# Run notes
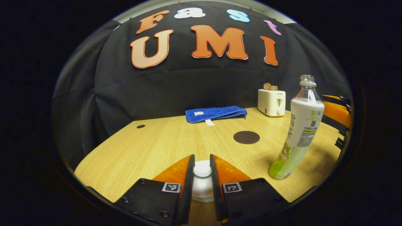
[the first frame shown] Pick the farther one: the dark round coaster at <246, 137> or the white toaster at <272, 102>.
The white toaster
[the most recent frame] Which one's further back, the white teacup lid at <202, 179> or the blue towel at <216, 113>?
The blue towel
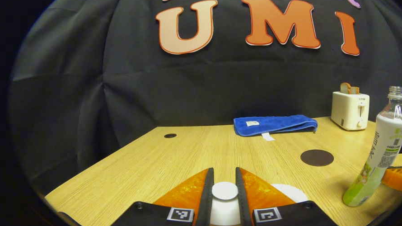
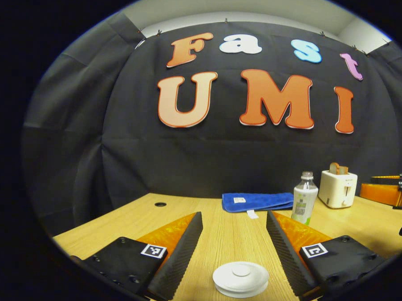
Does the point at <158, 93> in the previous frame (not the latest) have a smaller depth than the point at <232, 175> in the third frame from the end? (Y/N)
N
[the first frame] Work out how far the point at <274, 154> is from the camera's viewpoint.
~20.7 cm
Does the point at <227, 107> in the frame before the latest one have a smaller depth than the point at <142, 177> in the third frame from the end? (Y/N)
N
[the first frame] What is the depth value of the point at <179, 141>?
~36.3 cm
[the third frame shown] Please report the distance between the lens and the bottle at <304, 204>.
~22.9 cm
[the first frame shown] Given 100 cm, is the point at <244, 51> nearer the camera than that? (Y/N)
Y
